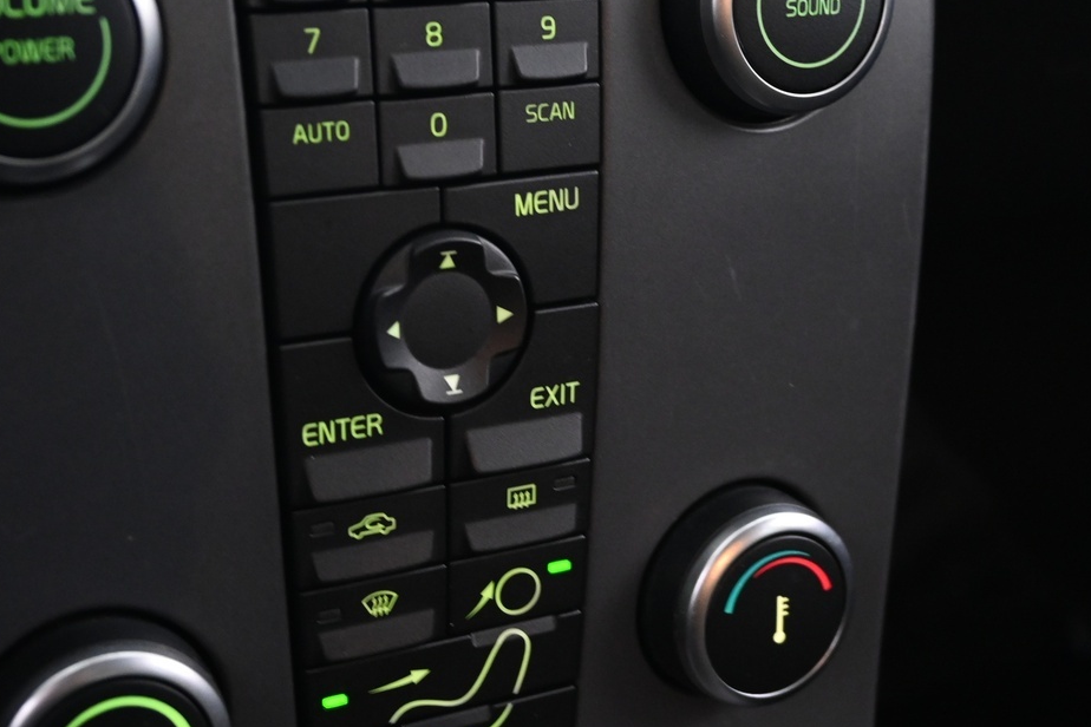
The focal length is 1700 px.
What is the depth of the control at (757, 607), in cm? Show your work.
Opposite edges: (743, 485), (743, 703)
Actual size ~ 4.0 cm
Apparent size = 703 - 485 = 218 px
Depth = focal length * actual size / apparent size = 1700 * 4.0 / 218 = 31.2 cm
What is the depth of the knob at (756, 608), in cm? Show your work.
Opposite edges: (744, 485), (744, 703)
Actual size ~ 4.0 cm
Apparent size = 703 - 485 = 218 px
Depth = focal length * actual size / apparent size = 1700 * 4.0 / 218 = 31.2 cm
